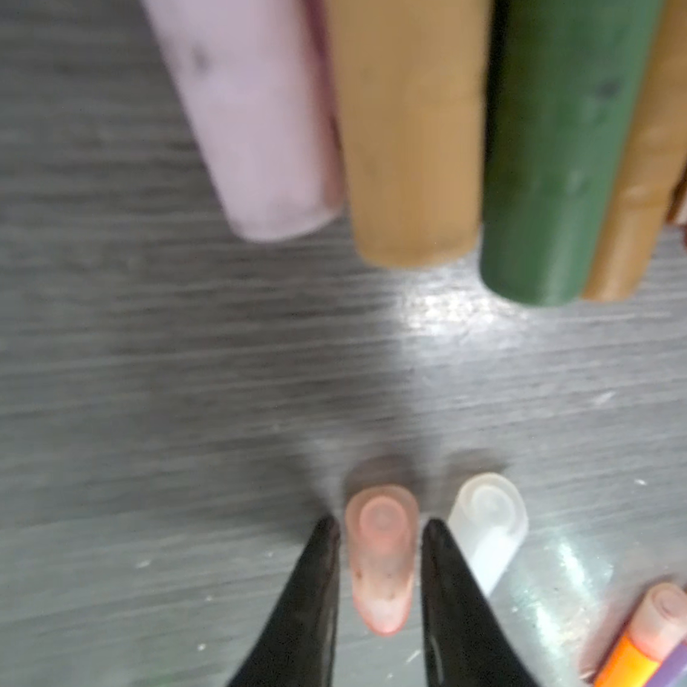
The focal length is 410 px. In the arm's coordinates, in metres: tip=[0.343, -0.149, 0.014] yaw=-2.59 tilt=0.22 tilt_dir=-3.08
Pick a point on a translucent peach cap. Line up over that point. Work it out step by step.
Translucent peach cap: pixel (383, 571)
Where the gripper would land: (373, 549)
Gap right in the image ≈ 0.001 m
Gap up in the image ≈ 0.004 m
Image right, in the arm's axes = (cos(yaw), sin(yaw)) = (cos(-2.59), sin(-2.59)) = (-0.852, -0.524)
Image up, in the arm's axes = (-sin(yaw), cos(yaw)) = (0.524, -0.852)
Move = gap right × image right + gap up × image up = 0.001 × (-0.852, -0.524) + 0.004 × (0.524, -0.852) = (0.001, -0.004) m
New position = tip + move = (0.343, -0.149) + (0.001, -0.004) = (0.344, -0.153) m
Length of the move = √(0.001² + (-0.004)²) = 0.004 m
Already lined up (within 0.02 m)? 0.004 < 0.02, so yes
